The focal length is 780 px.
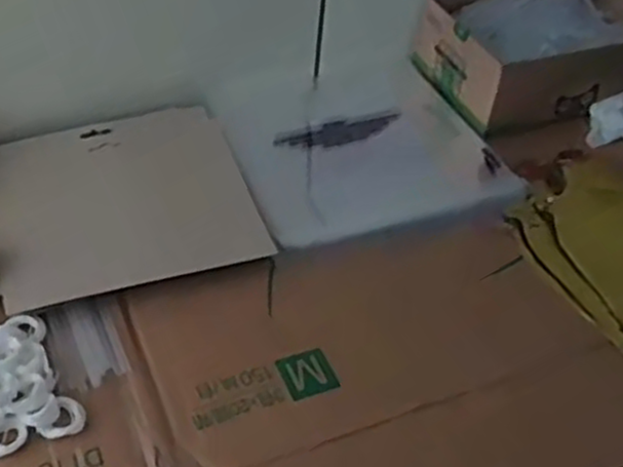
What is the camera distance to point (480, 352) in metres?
0.556

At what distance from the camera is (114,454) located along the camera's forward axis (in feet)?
1.527

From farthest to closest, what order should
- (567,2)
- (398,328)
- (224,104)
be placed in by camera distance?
(567,2) → (224,104) → (398,328)

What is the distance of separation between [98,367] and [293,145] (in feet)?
0.902

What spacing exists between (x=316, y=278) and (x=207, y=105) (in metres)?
0.208

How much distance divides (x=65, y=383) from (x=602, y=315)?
1.250 ft

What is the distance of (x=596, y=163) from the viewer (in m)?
0.694

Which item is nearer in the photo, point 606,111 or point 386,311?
point 386,311

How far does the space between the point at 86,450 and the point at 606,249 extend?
0.416 metres

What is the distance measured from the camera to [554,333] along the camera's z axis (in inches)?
22.40

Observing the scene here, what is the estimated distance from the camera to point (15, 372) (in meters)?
0.477

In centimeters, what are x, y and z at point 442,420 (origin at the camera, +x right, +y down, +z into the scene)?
(8.3, 12.0, 51.4)

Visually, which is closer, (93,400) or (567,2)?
(93,400)

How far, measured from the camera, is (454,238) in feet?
2.069

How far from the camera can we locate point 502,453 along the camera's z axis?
0.502 metres

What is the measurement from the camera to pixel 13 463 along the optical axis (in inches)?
17.93

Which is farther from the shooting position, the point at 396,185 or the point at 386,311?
the point at 396,185

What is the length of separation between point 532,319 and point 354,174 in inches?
7.94

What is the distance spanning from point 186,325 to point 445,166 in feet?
0.942

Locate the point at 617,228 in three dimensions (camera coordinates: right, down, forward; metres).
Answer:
(0.238, -0.004, 0.649)

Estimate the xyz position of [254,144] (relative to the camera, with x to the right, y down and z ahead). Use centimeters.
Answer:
(-5.1, -7.7, 68.2)

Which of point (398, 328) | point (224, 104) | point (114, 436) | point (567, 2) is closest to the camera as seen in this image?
point (114, 436)

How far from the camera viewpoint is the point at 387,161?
0.699 meters
